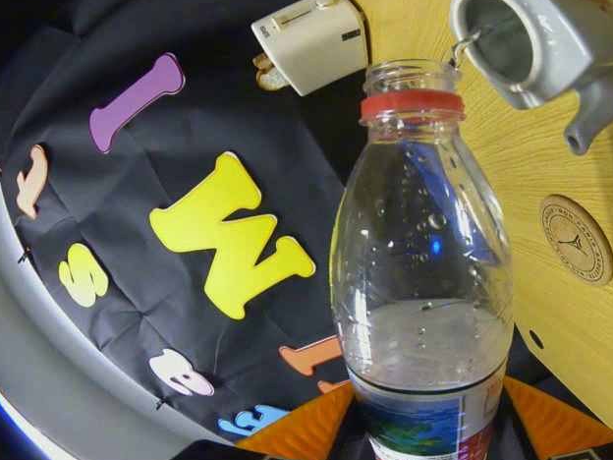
### The spot at pixel <360, 285> or the spot at pixel <308, 37>: which one is nearer the camera?
[A] the spot at pixel <308, 37>
[B] the spot at pixel <360, 285>
B

### Quick one: depth of the round wooden coaster seen at <578, 239>?
[A] 70.9 cm
[B] 37.3 cm
[C] 19.6 cm
C

### How far are the round wooden coaster seen at <578, 239> and the spot at pixel <417, 310> from each other?
[A] 23.5 cm
[B] 42.1 cm
[C] 13.1 cm
A

### What's the distance to the spot at pixel <573, 203> from the camera position?
[A] 17.9 cm
[B] 33.4 cm
A

### What's the as-the-crow-flies distance from the spot at pixel <308, 37> to the spot at pixel <450, 154>?
[A] 58.3 cm
[B] 37.0 cm
[C] 91.7 cm
B

### Please report the distance between the lens and the spot at pixel <450, 154>.
[A] 8.2 cm
[B] 17.2 cm
[C] 36.1 cm
A

### How far apart are the spot at pixel <406, 325> and the spot at pixel <360, 285> in real space, point to point?
1.8 cm

### How far is the spot at pixel <417, 310> from where the picture was taken?
[A] 21.3 cm
[B] 7.8 cm
[C] 4.7 cm
[D] 12.9 cm
B

